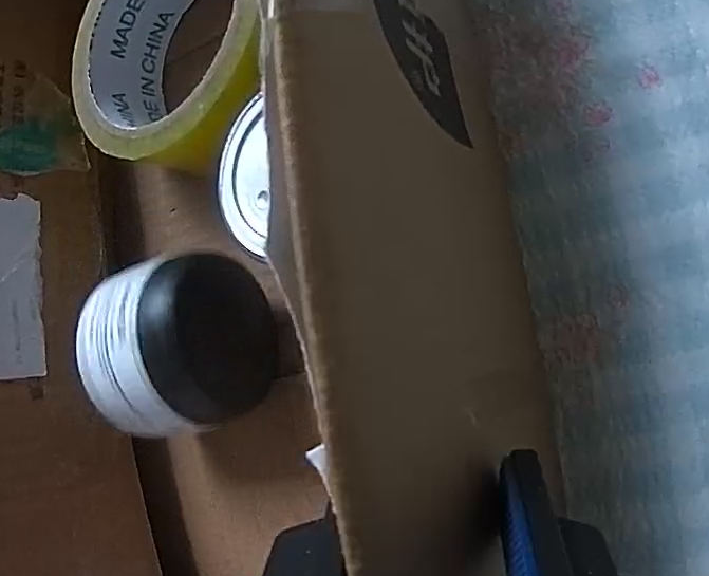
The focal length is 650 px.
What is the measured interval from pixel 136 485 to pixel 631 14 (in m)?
0.310

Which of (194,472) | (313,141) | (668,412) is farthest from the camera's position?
(194,472)

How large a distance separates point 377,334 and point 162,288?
0.555 feet

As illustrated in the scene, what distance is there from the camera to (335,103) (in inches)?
4.37

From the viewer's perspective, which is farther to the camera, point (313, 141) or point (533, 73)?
point (533, 73)

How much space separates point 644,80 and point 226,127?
0.543ft

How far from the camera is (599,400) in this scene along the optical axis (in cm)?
22.6

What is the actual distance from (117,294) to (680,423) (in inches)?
8.86

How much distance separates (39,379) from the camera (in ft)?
0.937

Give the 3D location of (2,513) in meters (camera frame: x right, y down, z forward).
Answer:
(-0.158, 0.097, 0.249)

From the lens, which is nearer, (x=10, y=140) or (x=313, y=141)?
(x=313, y=141)

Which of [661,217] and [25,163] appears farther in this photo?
[25,163]

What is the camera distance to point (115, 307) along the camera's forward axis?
26.1 cm

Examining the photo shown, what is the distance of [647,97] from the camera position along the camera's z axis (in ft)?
0.727

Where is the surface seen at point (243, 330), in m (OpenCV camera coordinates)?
(-0.046, 0.017, 0.268)

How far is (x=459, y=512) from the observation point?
11.6 centimetres

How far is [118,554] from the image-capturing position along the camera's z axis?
0.289 meters

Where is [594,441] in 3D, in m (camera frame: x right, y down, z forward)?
(0.087, 0.056, 0.225)

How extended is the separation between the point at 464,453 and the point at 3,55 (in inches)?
12.62

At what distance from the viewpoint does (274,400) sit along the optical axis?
27.7 centimetres

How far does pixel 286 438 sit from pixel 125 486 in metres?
0.098

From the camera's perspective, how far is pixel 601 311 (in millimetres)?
227

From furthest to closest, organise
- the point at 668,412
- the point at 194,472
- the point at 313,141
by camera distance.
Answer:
the point at 194,472 > the point at 668,412 > the point at 313,141
